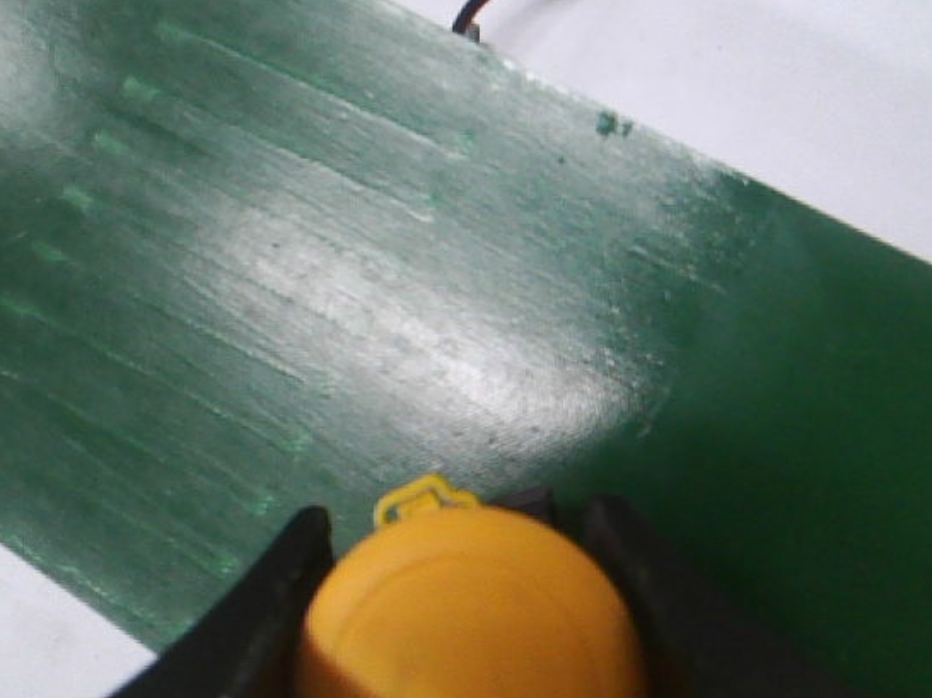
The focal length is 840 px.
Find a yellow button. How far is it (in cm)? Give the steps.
Location: (470, 642)
Endpoints: (302, 639), (635, 639)
Size in pixels = 635 - 302 = 333 px
Actual size ≈ 3.3 cm
Distance = focal length * actual size / size in pixels = 840 * 3.3 / 333 = 8.3 cm
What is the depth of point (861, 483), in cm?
16.0
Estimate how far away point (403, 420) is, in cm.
17.5
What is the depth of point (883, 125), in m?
0.240
